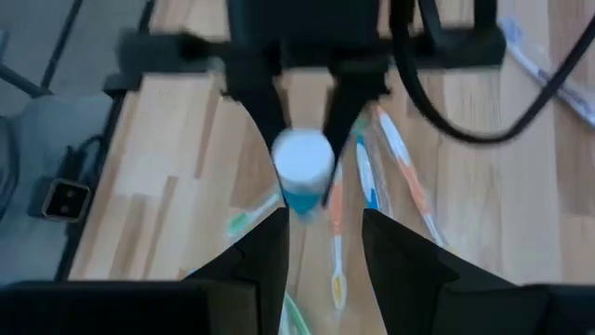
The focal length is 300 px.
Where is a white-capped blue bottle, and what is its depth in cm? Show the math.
Location: (302, 150)
Endpoints: (280, 180), (333, 164)
Apparent size = sqrt((333 - 280)^2 + (180 - 164)^2) = 55 px
True size ≈ 2.2 cm
Depth = focal length * true size / apparent size = 300 * 2.2 / 55 = 12.0 cm
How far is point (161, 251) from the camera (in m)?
0.335
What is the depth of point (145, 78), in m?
0.410
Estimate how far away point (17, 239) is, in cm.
42.7
